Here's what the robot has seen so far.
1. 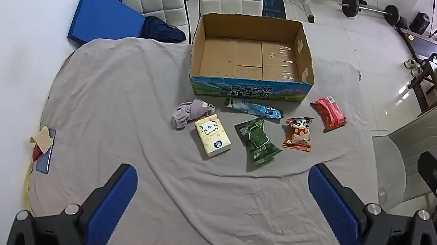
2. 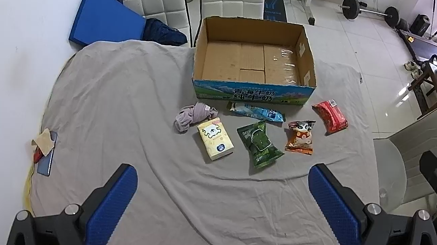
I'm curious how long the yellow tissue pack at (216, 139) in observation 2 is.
approx. 9.8 cm

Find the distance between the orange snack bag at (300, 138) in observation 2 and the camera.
approx. 51.6 cm

